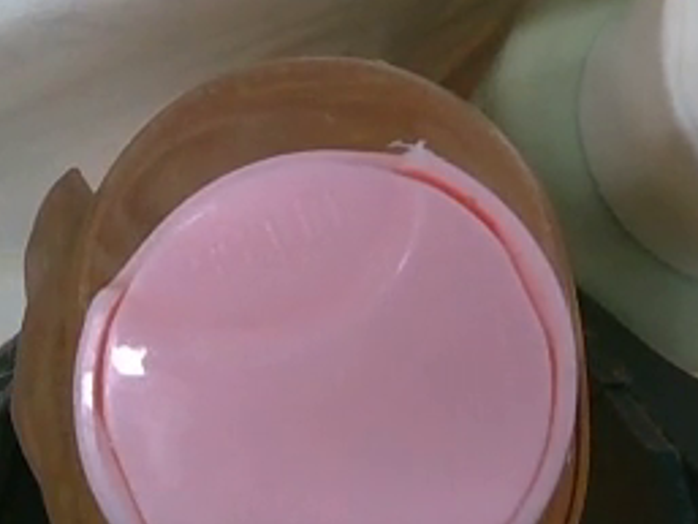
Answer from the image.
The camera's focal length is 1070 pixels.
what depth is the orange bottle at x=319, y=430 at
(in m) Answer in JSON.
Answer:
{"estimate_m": 0.082}
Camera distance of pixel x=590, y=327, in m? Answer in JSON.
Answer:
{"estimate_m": 0.125}
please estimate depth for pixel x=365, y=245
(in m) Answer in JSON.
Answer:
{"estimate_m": 0.081}
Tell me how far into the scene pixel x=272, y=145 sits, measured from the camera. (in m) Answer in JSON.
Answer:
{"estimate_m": 0.092}
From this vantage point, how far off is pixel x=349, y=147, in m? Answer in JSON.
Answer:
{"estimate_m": 0.090}
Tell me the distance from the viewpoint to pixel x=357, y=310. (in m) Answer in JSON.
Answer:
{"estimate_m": 0.082}
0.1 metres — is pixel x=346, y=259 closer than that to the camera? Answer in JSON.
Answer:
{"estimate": true}
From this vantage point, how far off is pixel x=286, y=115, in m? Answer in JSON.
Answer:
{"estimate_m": 0.094}
